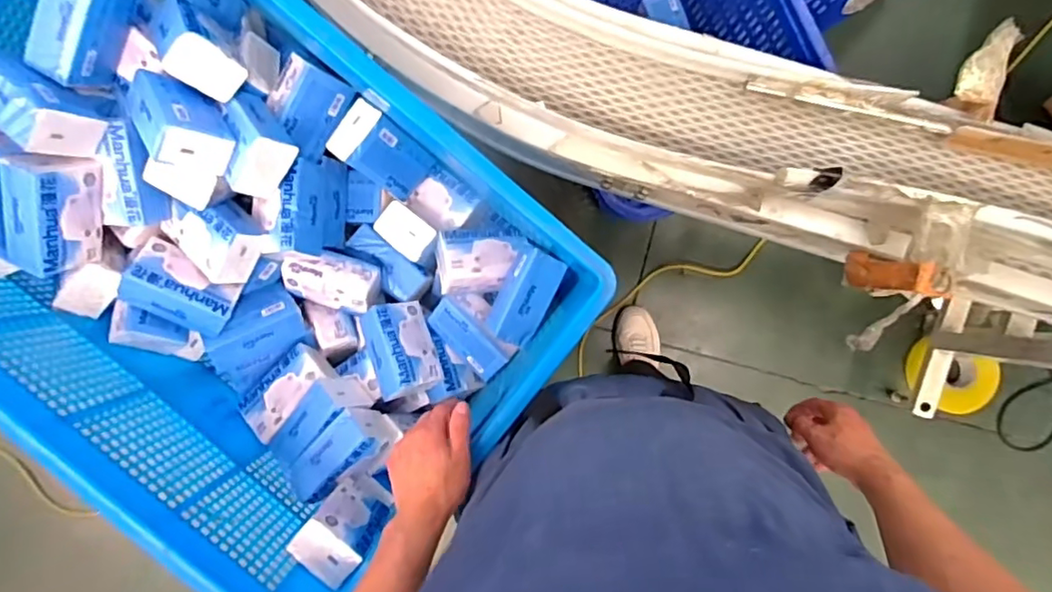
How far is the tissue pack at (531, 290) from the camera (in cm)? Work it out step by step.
Opposite edges: (547, 253), (502, 341)
True span: about 14.3 cm
Span in the image = sqrt((547 - 502)^2 + (341 - 253)^2) = 99 px
Focal length: about 590 px
Depth = focal length * true span / span in the image = 590 * 14.3 / 99 = 85.2 cm
